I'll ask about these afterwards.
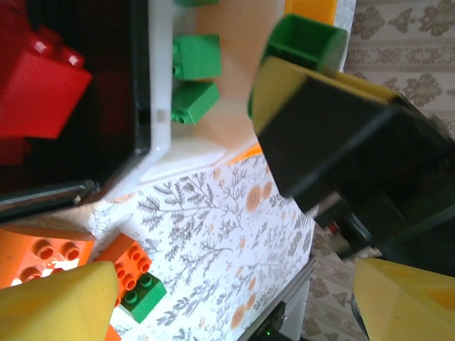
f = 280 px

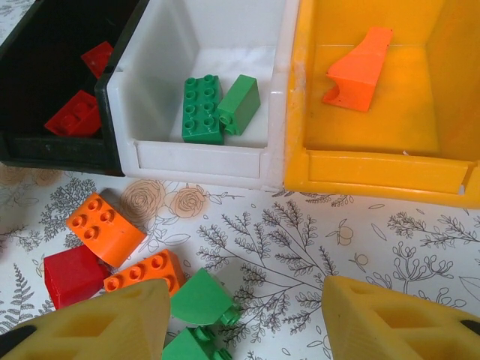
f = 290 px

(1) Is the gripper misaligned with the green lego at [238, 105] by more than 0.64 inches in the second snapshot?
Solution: Yes.
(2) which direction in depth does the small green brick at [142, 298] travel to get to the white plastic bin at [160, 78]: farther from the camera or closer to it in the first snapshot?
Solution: Closer.
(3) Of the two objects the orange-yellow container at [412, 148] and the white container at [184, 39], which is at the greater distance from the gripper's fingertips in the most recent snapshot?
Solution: The white container.
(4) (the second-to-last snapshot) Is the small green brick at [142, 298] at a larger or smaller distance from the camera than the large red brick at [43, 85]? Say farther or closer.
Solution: Farther.
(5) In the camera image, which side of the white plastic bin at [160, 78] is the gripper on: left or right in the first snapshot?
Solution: Right.
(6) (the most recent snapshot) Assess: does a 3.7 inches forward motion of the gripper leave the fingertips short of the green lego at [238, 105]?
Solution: Yes.
